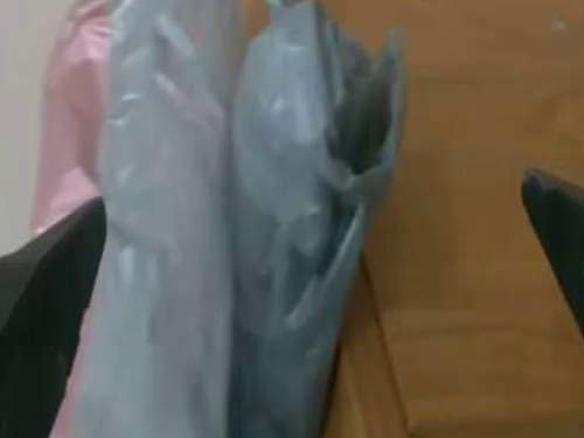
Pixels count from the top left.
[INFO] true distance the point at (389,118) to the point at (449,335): 5.4 cm
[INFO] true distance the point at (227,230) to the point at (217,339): 2.4 cm
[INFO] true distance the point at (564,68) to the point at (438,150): 10.3 cm
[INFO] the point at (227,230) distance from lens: 16.4 cm
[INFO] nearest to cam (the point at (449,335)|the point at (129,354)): The point at (129,354)
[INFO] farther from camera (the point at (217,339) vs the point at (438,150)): The point at (438,150)
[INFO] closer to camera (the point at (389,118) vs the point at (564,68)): The point at (389,118)
